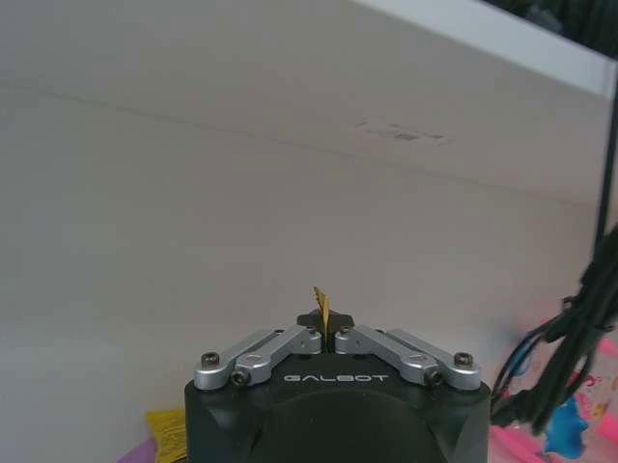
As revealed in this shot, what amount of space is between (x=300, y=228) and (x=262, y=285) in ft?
0.251

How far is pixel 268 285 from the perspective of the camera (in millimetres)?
417

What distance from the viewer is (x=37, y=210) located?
0.328 metres

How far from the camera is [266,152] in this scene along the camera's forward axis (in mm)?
402

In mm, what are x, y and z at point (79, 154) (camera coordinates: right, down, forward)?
(-202, -72, 337)

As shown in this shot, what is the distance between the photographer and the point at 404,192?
476mm

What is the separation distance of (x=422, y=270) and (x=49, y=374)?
16.89 inches

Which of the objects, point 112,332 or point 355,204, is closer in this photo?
point 112,332

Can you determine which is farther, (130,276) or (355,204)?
(355,204)

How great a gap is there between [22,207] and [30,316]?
9.8cm

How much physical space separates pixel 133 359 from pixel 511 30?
39.9 cm

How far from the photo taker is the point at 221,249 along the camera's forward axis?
1.299ft

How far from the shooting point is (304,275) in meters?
0.431

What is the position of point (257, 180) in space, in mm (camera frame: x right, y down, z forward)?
(-50, -57, 403)

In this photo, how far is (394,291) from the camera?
48.2cm

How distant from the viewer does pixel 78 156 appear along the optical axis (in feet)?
1.104

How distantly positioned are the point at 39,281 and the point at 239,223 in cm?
18.9

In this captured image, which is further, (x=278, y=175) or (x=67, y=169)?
(x=278, y=175)

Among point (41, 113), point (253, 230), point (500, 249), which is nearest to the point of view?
point (41, 113)

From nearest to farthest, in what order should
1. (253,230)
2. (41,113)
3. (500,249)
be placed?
(41,113)
(253,230)
(500,249)

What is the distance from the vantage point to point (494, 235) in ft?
1.799

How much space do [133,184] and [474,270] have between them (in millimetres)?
454

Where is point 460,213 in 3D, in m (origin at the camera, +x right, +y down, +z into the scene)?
(0.212, -0.029, 0.514)
